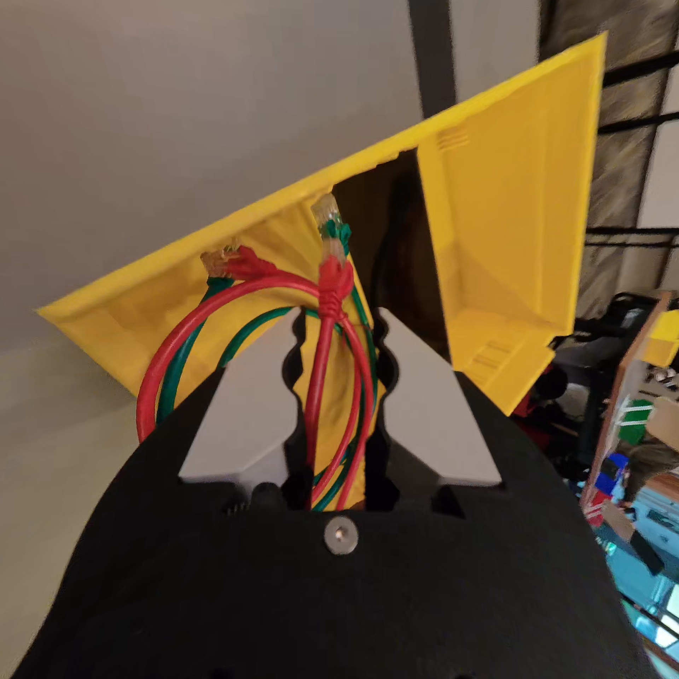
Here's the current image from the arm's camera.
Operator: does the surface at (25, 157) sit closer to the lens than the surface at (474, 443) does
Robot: No
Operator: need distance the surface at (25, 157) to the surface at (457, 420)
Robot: 188 millimetres
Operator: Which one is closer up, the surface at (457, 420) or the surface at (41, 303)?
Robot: The surface at (457, 420)
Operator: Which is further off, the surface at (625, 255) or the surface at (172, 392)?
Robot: The surface at (625, 255)
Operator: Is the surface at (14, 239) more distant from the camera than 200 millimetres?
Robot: No
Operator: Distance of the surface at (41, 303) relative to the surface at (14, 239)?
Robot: 27 millimetres
